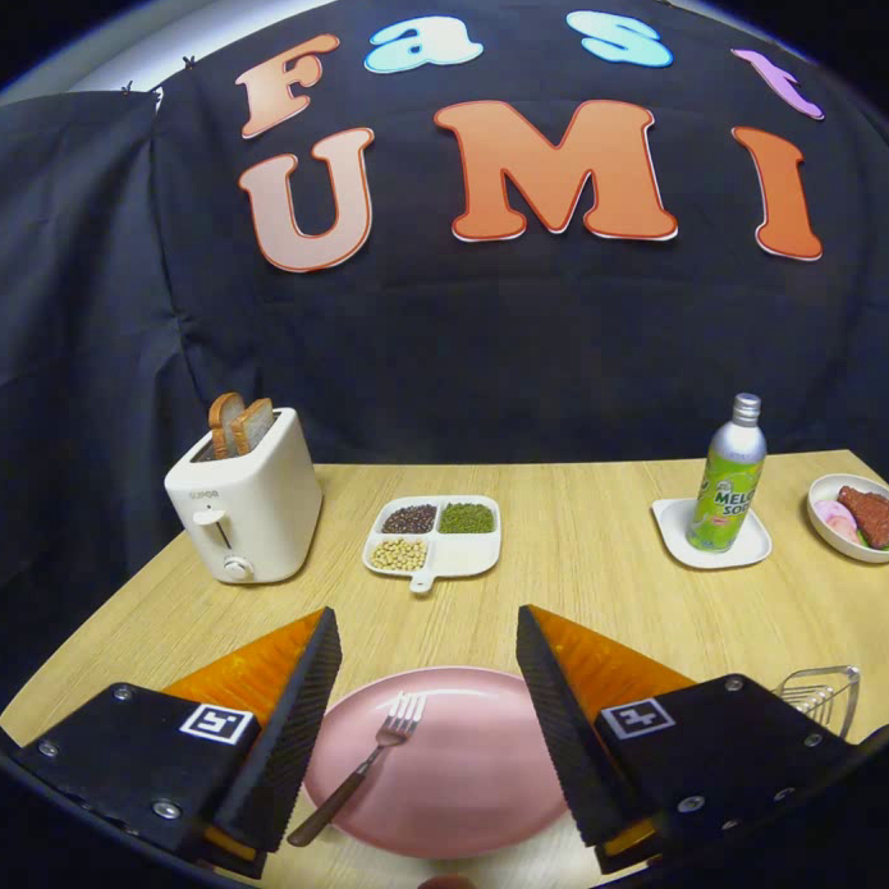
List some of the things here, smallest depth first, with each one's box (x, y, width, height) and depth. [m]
fork: [288, 692, 138, 155]; 0.257 m
green bottle: [688, 393, 79, 160]; 0.323 m
white divided plate: [652, 498, 121, 71]; 0.366 m
white toaster: [165, 408, 159, 177]; 0.390 m
bread slice: [232, 398, 42, 57]; 0.429 m
white divided plate: [362, 495, 141, 99]; 0.449 m
bread slice: [208, 391, 38, 68]; 0.452 m
orange letter: [435, 101, 243, 141]; 0.531 m
orange letter: [239, 128, 135, 144]; 0.669 m

